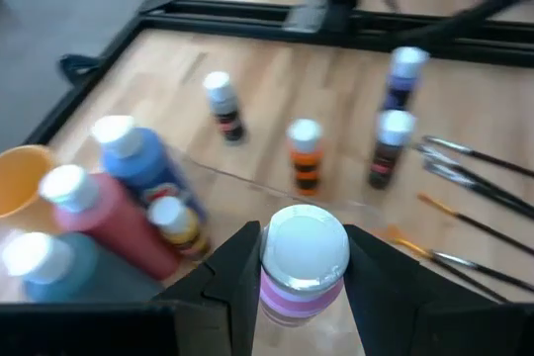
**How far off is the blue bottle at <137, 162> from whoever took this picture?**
Somewhere near 24.8 centimetres.

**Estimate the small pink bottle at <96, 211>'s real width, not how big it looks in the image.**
I'd say 4.1 centimetres.

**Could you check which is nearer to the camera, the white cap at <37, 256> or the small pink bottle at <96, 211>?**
The white cap is closer to the camera.

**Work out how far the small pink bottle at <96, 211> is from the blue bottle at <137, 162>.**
4.6 centimetres or so.

